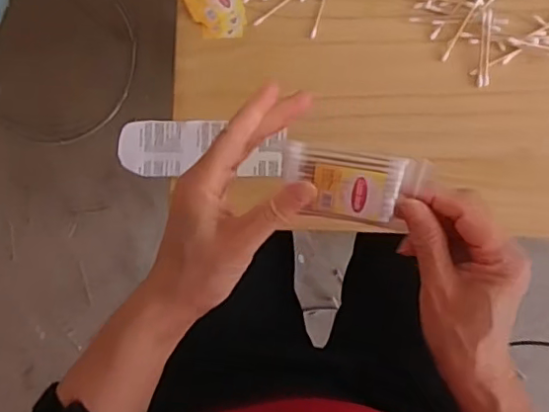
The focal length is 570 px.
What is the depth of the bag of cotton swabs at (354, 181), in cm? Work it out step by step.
Edges: (281, 173), (420, 194)
Actual size ≈ 8.9 cm
Size in pixels = √((420 - 281)² + (194 - 173)²) = 141 px
Distance = focal length · actual size / size in pixels = 570 · 8.9 / 141 = 36.0 cm
